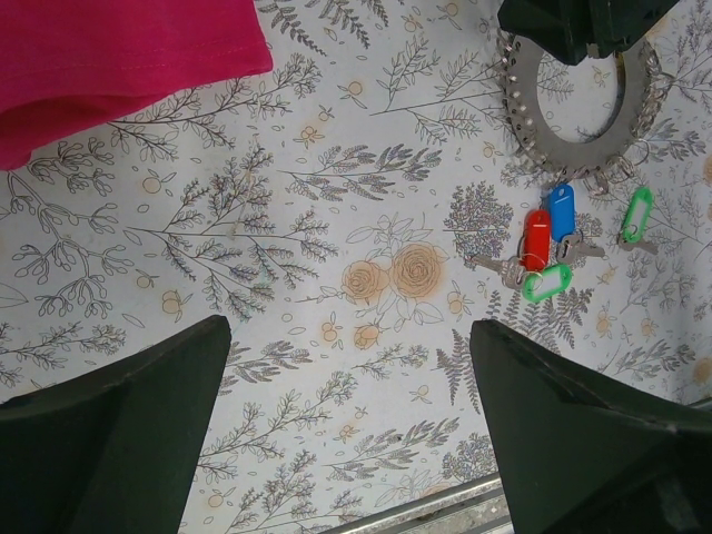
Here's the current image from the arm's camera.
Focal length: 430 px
(1) Measured from the gripper's fingertips, which is closer: the red-tagged key @ (537, 227) or the magenta cloth @ (82, 61)?
Solution: the magenta cloth
(2) Hey, is the blue key @ (560, 203) more than 60 cm away from the gripper's fingertips if you measure in a straight line? (yes/no)
Solution: no
(3) Find the magenta cloth @ (82, 61) in the image. Is the green-tagged key @ (542, 284) to the right or left of it?
Solution: right
(4) If the magenta cloth @ (82, 61) stays put, does the green-tagged key @ (542, 284) need a nudge closer to the camera or farther from the camera to meet it?
Solution: closer
(5) Which is it in the photo: is the blue key @ (560, 203) up or down from the green-tagged key @ (542, 284)?
Solution: up
